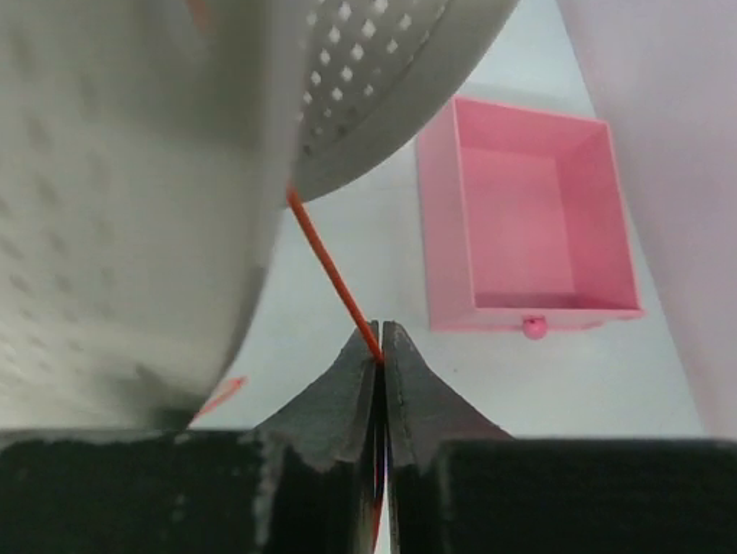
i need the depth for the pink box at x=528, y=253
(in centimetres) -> 49.3 cm.
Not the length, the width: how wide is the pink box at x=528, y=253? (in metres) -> 0.164 m.
